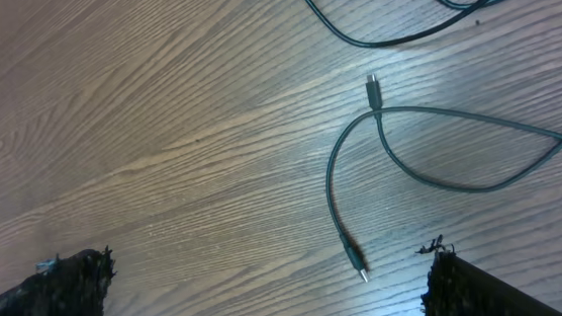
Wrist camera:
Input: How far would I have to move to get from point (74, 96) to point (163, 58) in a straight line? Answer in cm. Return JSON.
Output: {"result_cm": 15.8}
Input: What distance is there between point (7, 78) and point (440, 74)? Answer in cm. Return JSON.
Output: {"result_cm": 59.2}
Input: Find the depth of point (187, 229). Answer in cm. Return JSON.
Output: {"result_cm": 39.9}
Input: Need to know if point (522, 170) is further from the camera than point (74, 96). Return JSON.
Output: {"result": false}
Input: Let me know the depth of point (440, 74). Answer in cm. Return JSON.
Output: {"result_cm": 28.9}
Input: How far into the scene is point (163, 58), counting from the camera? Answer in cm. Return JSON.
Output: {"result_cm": 38.3}
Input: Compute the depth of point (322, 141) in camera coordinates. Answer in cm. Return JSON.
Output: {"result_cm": 33.0}
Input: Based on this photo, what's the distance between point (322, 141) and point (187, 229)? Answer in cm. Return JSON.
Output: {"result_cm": 19.9}
